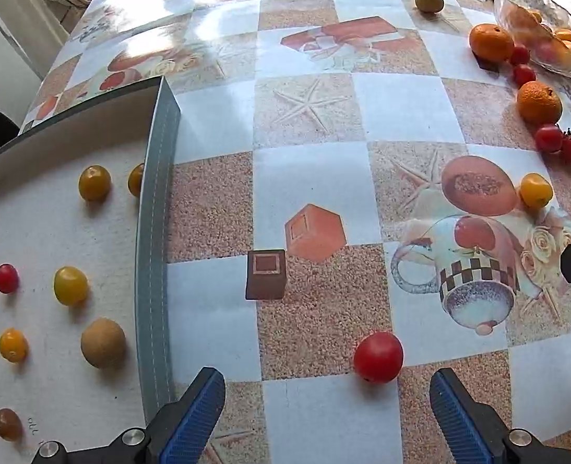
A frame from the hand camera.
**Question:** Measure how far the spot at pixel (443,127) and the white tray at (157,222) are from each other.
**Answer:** My estimate is 0.178 metres.

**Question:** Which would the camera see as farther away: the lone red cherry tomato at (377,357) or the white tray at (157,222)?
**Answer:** It would be the white tray.

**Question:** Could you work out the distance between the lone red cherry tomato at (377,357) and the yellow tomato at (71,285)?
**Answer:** The distance is about 0.163 metres.

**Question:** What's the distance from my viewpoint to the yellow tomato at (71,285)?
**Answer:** 0.148 metres from the camera.

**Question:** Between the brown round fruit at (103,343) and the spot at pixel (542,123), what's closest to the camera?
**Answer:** That would be the brown round fruit at (103,343).

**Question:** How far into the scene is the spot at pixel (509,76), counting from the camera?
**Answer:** I'd say 0.199 metres.

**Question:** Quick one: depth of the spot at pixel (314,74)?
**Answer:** 0.205 metres.

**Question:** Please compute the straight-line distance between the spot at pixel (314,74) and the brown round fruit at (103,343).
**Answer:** The distance is about 0.206 metres.

